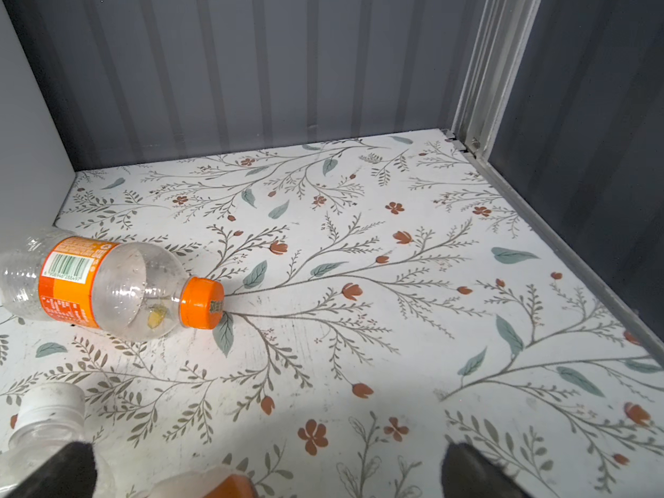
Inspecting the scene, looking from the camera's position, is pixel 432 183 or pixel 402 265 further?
pixel 432 183

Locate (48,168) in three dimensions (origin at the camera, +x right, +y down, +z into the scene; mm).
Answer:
(-293, -78, 327)

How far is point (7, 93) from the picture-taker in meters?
0.280

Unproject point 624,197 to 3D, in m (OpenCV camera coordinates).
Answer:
(0.227, -0.038, 0.334)

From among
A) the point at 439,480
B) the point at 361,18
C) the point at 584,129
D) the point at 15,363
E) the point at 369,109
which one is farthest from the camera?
the point at 369,109

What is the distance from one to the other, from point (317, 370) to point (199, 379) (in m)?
0.076

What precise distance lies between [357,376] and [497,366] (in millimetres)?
85

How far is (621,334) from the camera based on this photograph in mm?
262

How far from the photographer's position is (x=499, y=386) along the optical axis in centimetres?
23.0

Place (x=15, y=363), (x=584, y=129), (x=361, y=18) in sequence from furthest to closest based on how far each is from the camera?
(x=361, y=18) > (x=584, y=129) > (x=15, y=363)

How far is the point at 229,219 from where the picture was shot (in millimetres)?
333

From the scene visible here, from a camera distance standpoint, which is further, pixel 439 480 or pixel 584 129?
pixel 584 129

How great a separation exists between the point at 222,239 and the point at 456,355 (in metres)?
0.201

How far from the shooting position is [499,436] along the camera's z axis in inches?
8.20

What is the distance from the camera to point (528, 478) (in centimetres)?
19.5

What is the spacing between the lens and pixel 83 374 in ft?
0.693

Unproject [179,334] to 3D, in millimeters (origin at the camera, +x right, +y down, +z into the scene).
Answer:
(-109, 57, 239)

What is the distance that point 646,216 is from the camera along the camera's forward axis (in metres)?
0.319

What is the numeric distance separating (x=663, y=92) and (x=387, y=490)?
0.314 m

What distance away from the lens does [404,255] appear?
30.6cm

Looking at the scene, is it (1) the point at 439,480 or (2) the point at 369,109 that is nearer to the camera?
(1) the point at 439,480

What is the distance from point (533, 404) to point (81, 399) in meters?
0.248

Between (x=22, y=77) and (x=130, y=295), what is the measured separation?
0.278m
